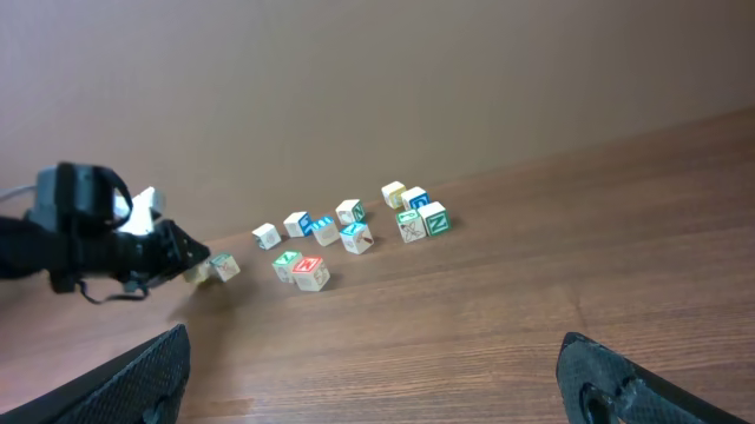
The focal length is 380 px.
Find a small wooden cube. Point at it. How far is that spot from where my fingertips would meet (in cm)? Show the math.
Where the fingertips would meet: pixel (373, 351), depth ≈ 9.5 cm
Small wooden cube: pixel (409, 223), depth ≈ 48.5 cm
Forward = object depth - fingertip depth = 48.5 - 9.5 = 39.0 cm
Right of the fingertips ≈ 4.6 cm
Down from the fingertips ≈ -1.9 cm
Distance = √(forward² + right² + down²) = √(39.0² + 4.6² + (-1.9)²) = 39.3 cm
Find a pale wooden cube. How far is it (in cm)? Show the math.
Pixel: (310, 271)
Opposite edges: (303, 258), (318, 289)
Span in the image = √((318 - 303)² + (289 - 258)²) = 34 px
Physical span ≈ 4.4 cm
Distance from the camera = focal length · physical span / span in the image = 380 · 4.4 / 34 = 49.2 cm
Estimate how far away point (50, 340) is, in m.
0.585
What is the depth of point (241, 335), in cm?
43.5
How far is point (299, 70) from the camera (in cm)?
56.9
